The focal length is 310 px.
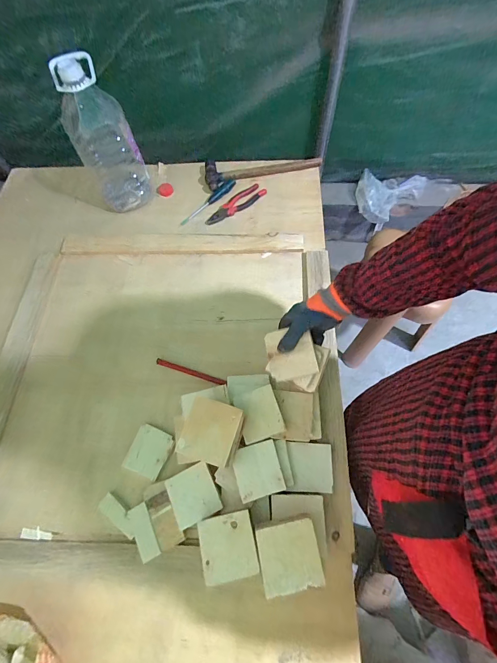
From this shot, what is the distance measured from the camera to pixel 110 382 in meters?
0.69

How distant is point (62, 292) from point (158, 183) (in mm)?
407

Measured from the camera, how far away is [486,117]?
105.2 cm

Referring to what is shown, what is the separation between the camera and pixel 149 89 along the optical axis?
106.2 centimetres

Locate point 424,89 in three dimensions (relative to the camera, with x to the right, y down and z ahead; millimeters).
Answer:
(548, -754, 979)

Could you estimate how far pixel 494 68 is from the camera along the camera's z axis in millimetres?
918

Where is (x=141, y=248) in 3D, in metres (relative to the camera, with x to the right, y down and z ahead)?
(-0.283, -0.221, 0.833)

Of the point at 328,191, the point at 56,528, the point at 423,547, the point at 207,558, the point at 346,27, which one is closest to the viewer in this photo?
the point at 423,547

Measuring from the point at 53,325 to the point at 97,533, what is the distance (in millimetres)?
456

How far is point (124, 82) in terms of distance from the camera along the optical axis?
1.04 m

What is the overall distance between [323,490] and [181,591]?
0.975 ft

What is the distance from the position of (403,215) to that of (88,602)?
1.55 metres

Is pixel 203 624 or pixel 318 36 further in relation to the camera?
pixel 318 36

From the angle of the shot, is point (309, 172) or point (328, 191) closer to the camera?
point (309, 172)

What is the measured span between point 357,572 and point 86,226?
1.36 metres

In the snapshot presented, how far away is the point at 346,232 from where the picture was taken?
56.95 inches

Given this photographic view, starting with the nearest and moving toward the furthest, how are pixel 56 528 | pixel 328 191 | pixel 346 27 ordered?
1. pixel 56 528
2. pixel 346 27
3. pixel 328 191

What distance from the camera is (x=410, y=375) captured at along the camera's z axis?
1.563 feet

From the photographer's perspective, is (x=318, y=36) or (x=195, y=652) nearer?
(x=195, y=652)

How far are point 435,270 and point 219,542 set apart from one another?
0.51 meters

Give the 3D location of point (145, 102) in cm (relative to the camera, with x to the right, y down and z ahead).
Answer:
(-36.3, -80.8, 111.2)

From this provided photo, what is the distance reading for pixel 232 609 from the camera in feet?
1.75

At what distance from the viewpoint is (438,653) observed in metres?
0.89
